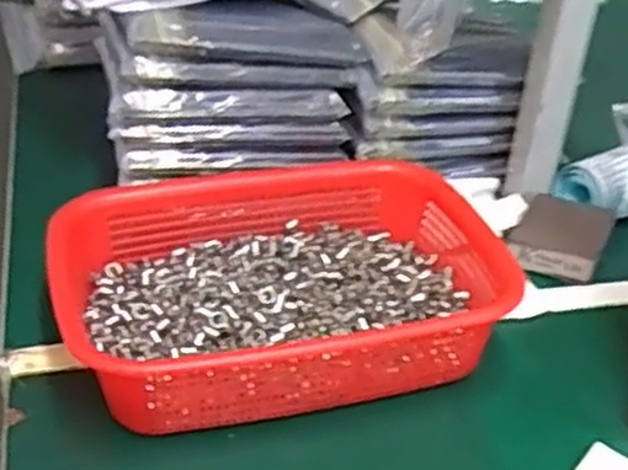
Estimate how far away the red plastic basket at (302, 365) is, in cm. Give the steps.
Endpoints: (56, 326), (520, 265)
Real size ≈ 31.6 cm
Size in the image = sqrt((520 - 56)^2 + (326 - 265)^2) = 468 px
Focal length ≈ 860 px
Distance from the camera = focal length * real size / size in the image = 860 * 31.6 / 468 = 58.1 cm
